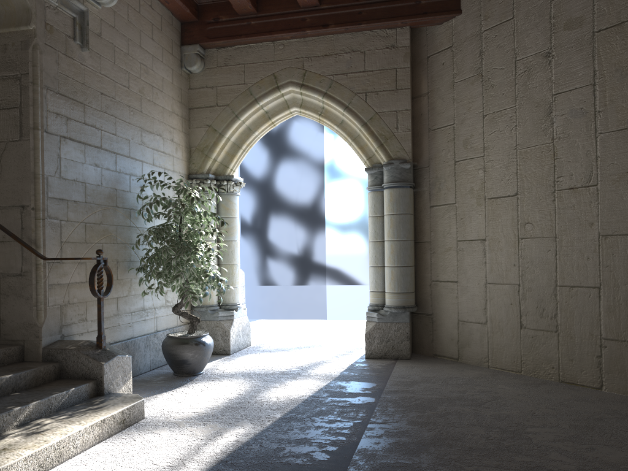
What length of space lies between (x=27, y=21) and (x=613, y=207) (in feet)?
12.5

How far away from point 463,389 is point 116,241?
2715 millimetres

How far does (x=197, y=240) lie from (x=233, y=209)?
0.98m

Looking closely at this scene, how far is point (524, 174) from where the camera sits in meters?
4.06

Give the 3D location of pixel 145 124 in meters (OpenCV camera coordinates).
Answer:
(-1.39, -1.13, 4.50)

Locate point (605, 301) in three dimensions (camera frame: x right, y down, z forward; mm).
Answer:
(1907, 266, 3560)

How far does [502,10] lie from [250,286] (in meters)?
8.29

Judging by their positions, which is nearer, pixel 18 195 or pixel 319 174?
pixel 18 195

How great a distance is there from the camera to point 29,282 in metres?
3.30

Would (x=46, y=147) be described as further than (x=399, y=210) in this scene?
No

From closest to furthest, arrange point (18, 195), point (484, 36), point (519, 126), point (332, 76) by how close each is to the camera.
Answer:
point (18, 195) < point (519, 126) < point (484, 36) < point (332, 76)

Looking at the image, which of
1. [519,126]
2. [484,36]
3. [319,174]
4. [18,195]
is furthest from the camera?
[319,174]

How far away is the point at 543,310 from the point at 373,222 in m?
1.70

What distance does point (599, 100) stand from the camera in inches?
141

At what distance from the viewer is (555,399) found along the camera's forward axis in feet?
11.1

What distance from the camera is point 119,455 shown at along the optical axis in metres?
2.52

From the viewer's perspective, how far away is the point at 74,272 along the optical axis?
3595 mm

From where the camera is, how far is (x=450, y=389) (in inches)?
145

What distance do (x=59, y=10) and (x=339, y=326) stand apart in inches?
193

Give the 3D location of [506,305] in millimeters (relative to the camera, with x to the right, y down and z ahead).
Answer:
(1496, 348, 4213)

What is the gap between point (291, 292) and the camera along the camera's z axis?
449 inches

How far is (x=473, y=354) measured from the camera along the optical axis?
14.8ft

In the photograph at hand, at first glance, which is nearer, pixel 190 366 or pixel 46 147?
pixel 46 147
